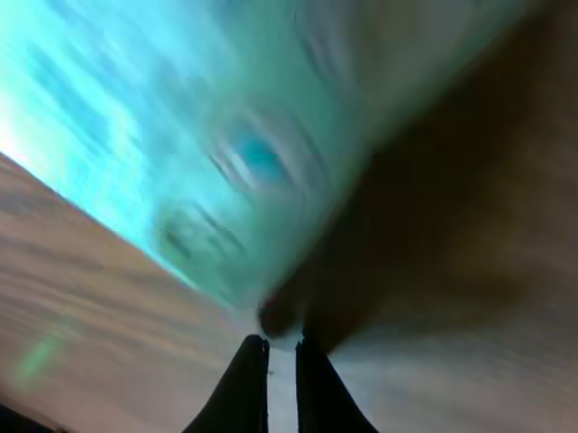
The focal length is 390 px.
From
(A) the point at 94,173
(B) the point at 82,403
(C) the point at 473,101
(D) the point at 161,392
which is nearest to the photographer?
(C) the point at 473,101

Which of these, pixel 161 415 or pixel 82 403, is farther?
pixel 82 403

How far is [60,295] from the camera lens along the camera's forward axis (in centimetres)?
12.2

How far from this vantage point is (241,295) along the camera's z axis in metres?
0.091

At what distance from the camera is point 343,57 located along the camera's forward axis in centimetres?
5.1

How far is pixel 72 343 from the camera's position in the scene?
0.142 m

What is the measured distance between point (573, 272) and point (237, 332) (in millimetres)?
75

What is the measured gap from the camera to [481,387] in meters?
0.084

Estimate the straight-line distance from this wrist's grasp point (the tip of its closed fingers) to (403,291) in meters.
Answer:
0.035

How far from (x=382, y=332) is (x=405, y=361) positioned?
10 mm

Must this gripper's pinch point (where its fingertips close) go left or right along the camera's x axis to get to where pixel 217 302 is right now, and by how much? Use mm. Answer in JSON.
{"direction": "left", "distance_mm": 18}

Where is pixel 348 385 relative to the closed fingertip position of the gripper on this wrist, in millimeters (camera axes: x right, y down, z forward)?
(15, 9, 5)

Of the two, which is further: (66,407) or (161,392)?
(66,407)

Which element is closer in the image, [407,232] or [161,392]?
[407,232]

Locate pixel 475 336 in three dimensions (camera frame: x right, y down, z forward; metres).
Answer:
(0.037, 0.024, 0.076)

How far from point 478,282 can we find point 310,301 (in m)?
0.034

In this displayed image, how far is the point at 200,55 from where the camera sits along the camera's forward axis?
5.6cm

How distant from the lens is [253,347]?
8.5cm

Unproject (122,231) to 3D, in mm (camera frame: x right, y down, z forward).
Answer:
(-37, 3, 86)

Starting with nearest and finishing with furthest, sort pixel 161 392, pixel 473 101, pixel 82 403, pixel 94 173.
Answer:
pixel 473 101 → pixel 94 173 → pixel 161 392 → pixel 82 403

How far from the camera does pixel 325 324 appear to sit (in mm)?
89

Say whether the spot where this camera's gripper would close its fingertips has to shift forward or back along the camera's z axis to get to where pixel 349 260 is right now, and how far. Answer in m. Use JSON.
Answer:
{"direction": "back", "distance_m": 0.020}

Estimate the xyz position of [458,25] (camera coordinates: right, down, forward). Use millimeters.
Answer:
(20, -23, 46)

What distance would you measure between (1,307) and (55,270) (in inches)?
2.03

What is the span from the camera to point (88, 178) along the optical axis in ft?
0.255

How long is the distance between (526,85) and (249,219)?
48 millimetres

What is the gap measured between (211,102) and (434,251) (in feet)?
0.147
